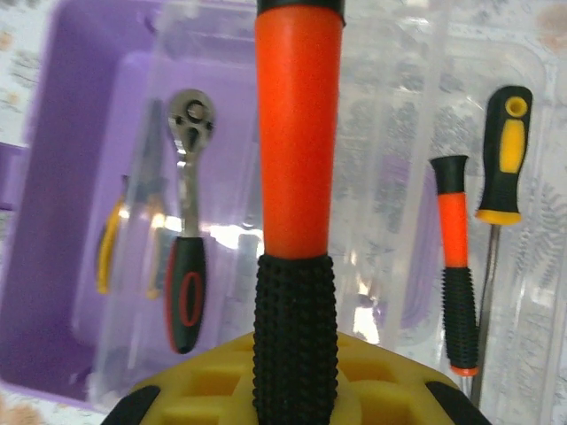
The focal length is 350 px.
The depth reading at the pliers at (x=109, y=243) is 27.6 cm.
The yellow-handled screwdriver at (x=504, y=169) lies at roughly 14.7 cm from the camera.
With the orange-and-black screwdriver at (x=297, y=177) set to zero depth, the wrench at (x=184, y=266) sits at 13.9 cm.
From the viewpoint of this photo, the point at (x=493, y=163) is 14.9 cm away.
